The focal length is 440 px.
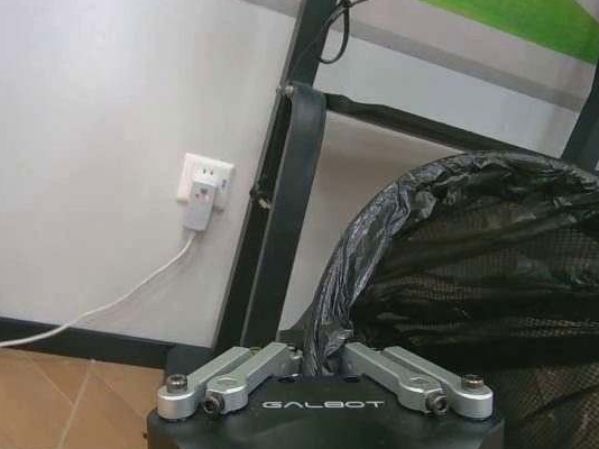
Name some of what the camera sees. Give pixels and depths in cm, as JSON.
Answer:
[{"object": "wall outlet", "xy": [208, 172], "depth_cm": 75.8}]

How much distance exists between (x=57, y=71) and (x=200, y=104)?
222mm

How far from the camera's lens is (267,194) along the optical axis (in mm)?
612

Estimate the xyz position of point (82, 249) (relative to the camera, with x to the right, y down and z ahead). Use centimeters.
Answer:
(-38.6, 4.5, 77.0)

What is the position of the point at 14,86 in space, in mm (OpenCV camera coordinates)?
(-443, -213, 672)

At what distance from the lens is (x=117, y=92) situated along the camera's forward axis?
702mm

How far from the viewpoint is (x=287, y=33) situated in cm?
72.2

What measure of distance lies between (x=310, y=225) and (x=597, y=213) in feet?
2.02

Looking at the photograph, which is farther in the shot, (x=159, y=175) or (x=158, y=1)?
(x=159, y=175)

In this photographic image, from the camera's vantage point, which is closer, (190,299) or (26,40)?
(26,40)

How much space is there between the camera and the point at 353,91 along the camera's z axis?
772mm

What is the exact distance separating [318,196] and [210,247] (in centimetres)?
21.9

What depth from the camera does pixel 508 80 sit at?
2.677 ft

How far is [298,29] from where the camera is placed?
59.7 centimetres

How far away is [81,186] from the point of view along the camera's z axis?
2.416ft

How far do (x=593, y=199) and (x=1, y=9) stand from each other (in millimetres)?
777

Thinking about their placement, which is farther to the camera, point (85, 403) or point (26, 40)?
point (85, 403)

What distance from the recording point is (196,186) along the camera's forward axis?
74.7 cm
